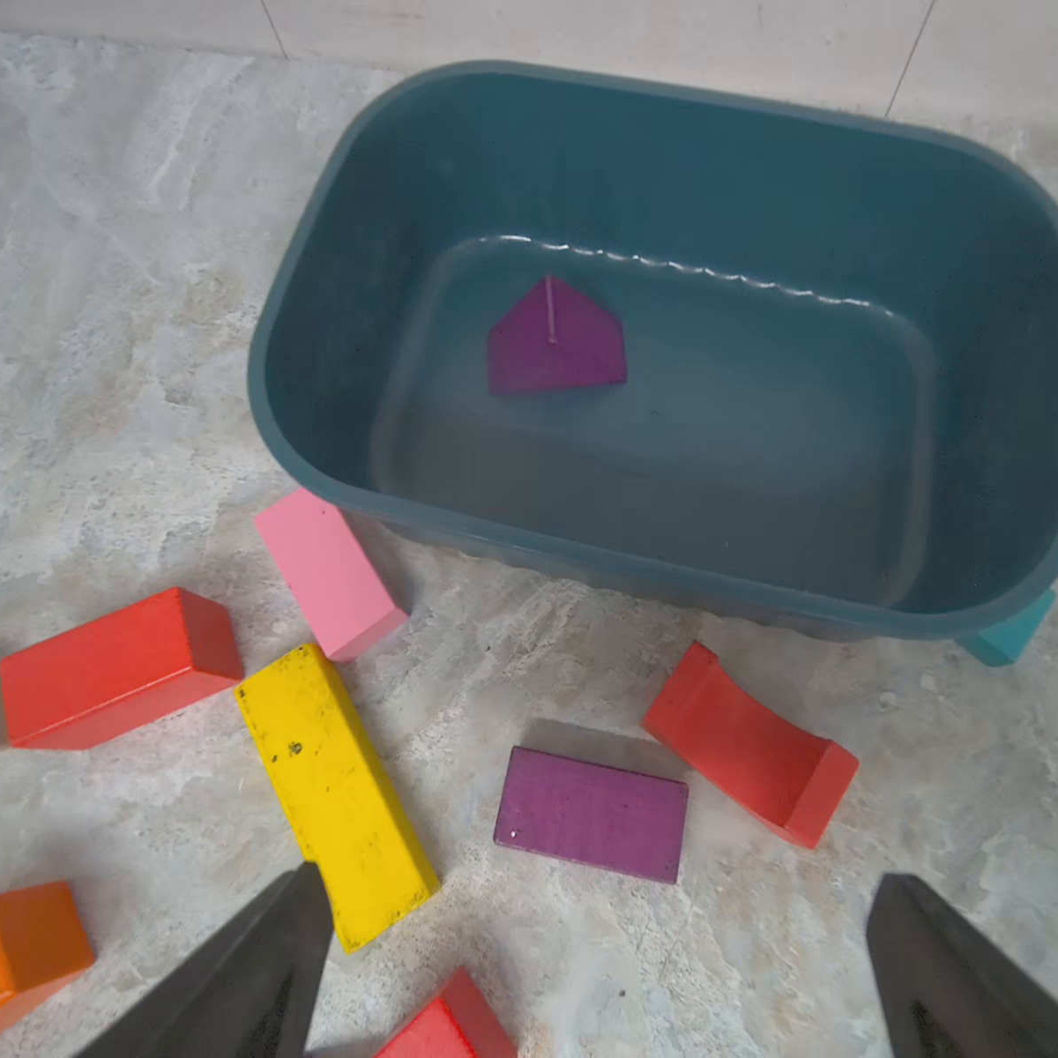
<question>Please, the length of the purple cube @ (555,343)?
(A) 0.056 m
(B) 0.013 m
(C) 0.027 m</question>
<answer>(A) 0.056 m</answer>
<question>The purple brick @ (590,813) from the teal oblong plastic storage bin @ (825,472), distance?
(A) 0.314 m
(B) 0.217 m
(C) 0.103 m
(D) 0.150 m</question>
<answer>(D) 0.150 m</answer>
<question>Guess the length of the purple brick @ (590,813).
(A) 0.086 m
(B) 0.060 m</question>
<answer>(B) 0.060 m</answer>
